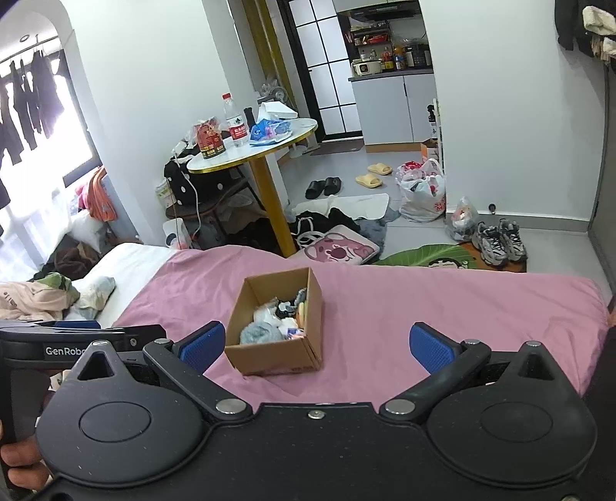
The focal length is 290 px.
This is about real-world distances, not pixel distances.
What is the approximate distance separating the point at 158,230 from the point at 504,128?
194.0 cm

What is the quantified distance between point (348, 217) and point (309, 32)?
231.4cm

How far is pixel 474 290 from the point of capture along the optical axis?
0.512 m

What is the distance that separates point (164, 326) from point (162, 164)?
1.220 meters

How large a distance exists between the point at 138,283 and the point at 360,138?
2.729 meters

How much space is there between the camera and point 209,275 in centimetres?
78.3

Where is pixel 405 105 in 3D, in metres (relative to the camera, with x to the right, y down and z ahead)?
(0.766, -1.284, 2.142)

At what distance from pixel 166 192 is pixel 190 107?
0.548 m

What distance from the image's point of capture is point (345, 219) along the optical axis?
1.553 m

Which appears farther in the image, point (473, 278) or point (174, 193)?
point (174, 193)

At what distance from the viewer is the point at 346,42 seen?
7.519ft

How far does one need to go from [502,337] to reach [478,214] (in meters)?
1.018

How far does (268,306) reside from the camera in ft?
1.880

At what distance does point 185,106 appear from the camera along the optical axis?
4.790ft

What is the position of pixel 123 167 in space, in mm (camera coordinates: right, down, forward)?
(-1078, -486, 1283)

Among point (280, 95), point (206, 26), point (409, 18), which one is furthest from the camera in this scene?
point (280, 95)

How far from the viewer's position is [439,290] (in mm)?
542

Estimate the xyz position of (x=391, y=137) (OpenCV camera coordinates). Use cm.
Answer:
(68.0, -106.4, 239.4)

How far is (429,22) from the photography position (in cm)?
86.5

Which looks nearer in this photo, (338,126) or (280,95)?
(280,95)

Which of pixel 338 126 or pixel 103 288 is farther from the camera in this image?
pixel 338 126

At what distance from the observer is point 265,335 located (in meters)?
0.482

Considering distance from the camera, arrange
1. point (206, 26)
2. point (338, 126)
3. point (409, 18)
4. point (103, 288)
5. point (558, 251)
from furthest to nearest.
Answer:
point (338, 126), point (409, 18), point (206, 26), point (558, 251), point (103, 288)
